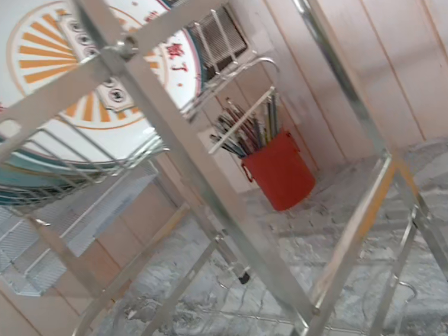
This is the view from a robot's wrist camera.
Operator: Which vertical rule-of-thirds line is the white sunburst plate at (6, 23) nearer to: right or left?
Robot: left
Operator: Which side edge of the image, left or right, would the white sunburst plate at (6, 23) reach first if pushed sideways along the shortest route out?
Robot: left
